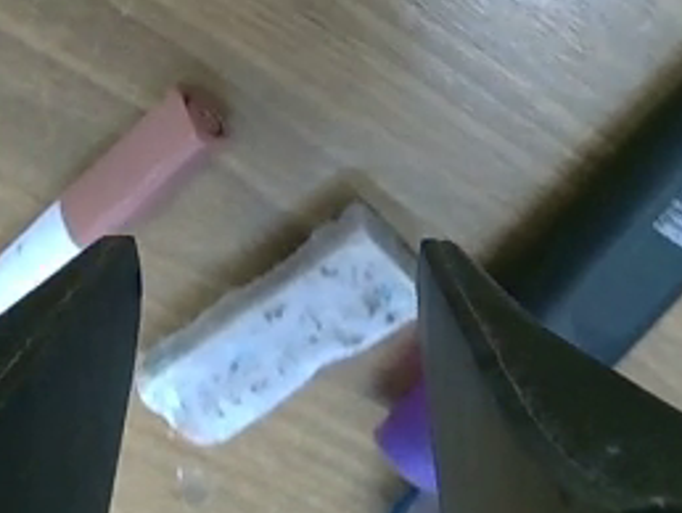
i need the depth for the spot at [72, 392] 11.1cm
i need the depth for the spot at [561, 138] 17.9cm
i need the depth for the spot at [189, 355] 18.9cm
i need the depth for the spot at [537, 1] 16.4cm
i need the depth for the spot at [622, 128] 17.9cm
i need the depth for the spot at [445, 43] 16.7cm
